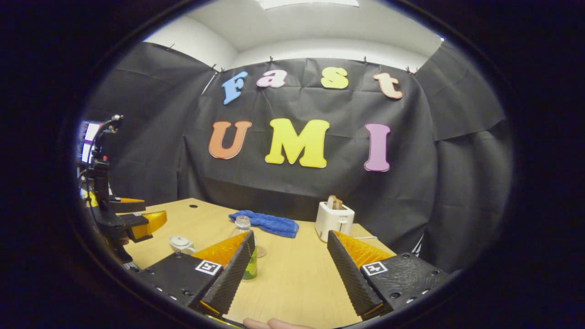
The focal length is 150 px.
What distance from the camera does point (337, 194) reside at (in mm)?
740

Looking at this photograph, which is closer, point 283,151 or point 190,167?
point 283,151

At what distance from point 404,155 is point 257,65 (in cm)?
146.8

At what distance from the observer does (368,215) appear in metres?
0.703

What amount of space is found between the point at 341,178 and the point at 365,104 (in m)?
0.569

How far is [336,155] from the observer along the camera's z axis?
2.482 feet

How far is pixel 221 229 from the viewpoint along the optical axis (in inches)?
20.81

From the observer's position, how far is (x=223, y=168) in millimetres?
919

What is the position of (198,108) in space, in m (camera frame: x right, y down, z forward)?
(-0.932, -0.648, 1.069)

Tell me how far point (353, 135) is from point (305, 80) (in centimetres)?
60.6

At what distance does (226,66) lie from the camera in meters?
1.202

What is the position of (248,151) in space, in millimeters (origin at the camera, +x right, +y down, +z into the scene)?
(-296, -121, 894)

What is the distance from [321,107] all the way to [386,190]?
0.681 metres

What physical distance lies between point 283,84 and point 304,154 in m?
0.644

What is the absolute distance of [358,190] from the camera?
71.5cm

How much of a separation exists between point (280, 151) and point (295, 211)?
39.7 cm

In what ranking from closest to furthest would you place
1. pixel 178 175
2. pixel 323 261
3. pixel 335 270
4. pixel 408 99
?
pixel 335 270 → pixel 323 261 → pixel 408 99 → pixel 178 175

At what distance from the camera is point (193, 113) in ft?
3.498

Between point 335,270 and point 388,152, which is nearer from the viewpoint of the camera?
point 335,270

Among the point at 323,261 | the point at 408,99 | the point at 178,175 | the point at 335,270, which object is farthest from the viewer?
the point at 178,175

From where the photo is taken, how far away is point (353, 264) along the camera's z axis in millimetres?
73

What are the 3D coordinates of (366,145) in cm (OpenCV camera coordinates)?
(38.5, -14.1, 71.1)

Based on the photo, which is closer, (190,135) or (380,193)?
(380,193)
